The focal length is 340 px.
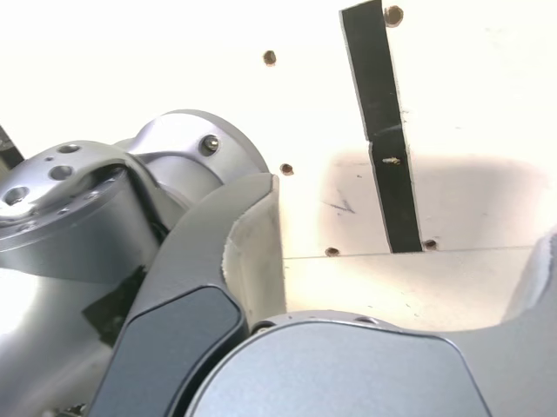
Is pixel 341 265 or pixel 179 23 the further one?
pixel 341 265

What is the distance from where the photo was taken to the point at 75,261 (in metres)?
0.124

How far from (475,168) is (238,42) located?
0.477 ft

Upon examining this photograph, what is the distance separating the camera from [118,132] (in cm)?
23.9

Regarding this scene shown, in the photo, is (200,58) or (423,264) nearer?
(200,58)

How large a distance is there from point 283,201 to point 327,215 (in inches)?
1.23

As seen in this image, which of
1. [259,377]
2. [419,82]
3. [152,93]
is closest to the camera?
[259,377]

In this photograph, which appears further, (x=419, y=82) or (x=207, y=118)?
(x=207, y=118)

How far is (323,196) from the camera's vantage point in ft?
0.721

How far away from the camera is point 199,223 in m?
0.091

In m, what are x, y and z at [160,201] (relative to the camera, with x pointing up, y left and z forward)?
(0.003, 0.054, 0.159)

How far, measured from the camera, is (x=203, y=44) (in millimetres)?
188

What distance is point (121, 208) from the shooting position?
134mm

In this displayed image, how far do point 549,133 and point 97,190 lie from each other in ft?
0.674

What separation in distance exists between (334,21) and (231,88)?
68 millimetres

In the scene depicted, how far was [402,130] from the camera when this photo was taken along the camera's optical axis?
183 millimetres

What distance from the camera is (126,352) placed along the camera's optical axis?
0.064 metres

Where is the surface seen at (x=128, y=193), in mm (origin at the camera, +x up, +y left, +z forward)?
(6, 60, 138)

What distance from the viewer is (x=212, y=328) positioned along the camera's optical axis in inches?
2.57

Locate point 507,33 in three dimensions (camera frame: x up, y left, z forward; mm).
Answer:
(77, -101, 147)

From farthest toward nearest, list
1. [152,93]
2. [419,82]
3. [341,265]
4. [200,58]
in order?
[341,265] > [152,93] > [200,58] > [419,82]

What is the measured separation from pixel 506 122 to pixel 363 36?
0.082 m

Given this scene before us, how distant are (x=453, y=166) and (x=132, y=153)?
0.190 meters
